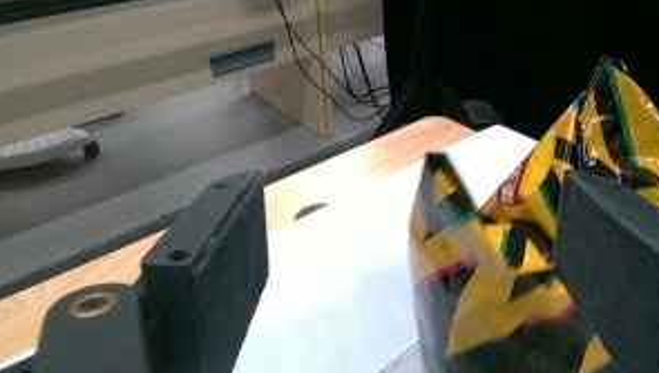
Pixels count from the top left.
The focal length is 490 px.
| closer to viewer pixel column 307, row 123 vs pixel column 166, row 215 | pixel column 166, row 215 |
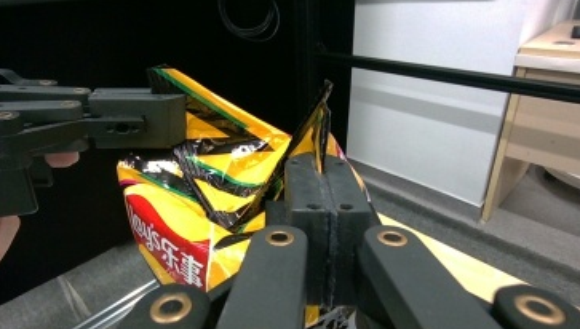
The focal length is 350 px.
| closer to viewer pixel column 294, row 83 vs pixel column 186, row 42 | pixel column 186, row 42 |
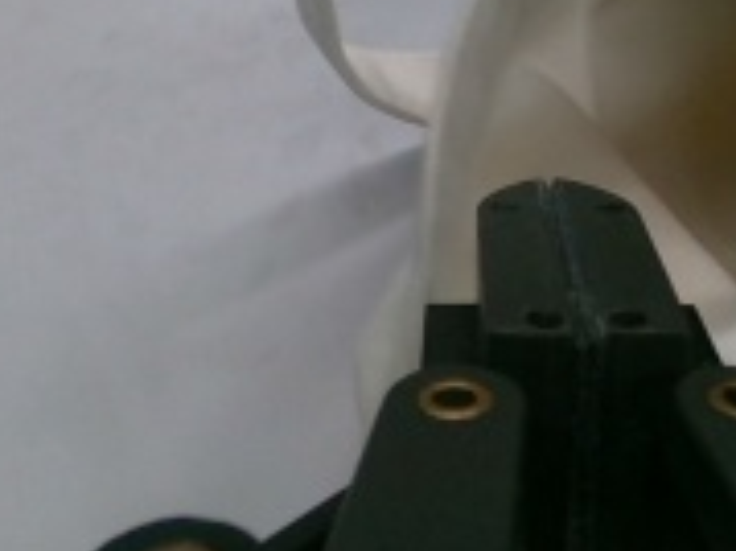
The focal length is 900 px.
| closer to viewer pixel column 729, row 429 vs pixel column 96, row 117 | pixel column 729, row 429 |
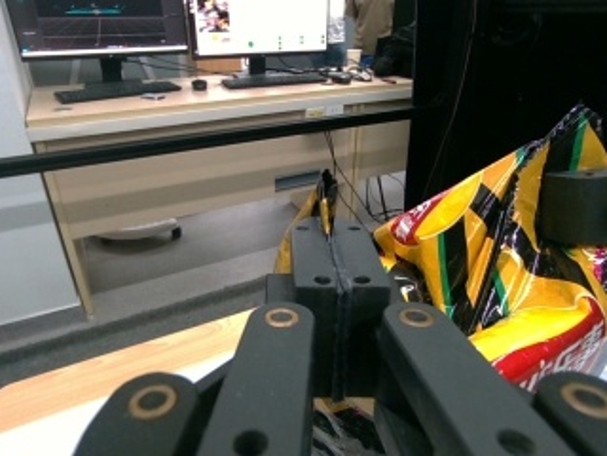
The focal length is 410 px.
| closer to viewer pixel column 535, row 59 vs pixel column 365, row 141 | pixel column 535, row 59 |
